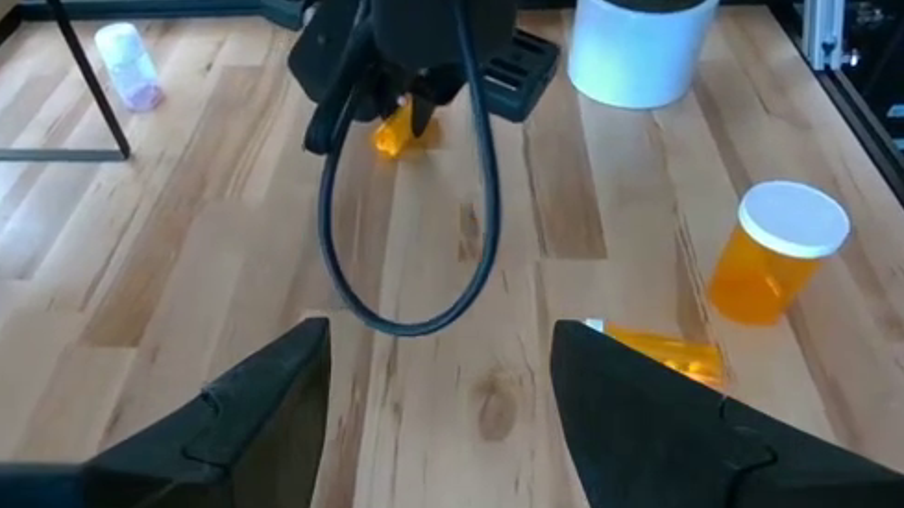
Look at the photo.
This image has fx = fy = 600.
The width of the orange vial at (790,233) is 44 millimeters.
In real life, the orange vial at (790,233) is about 78 millimeters long.
